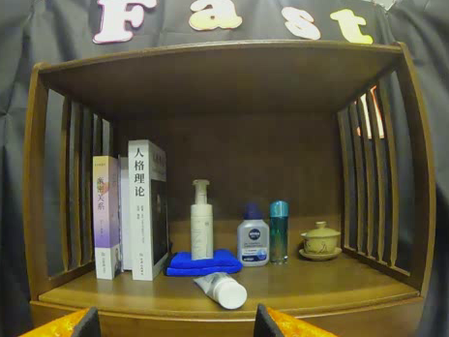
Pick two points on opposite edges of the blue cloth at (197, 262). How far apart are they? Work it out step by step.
Real size ≈ 12.5 cm
Opposite edges: (168, 265), (238, 260)
Size in the image = √((238 − 168)² + (265 − 260)²) = 70 px
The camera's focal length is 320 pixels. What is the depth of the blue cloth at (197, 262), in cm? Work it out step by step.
Depth = focal length × real size / size in the image = 320 × 12.5 / 70 = 57.1 cm
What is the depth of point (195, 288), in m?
0.459
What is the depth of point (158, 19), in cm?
120.3
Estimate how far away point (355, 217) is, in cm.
60.6
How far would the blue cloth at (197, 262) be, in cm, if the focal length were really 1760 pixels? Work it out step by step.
Depth = focal length × real size / size in the image = 1760 × 12.5 / 70 = 314.3 cm
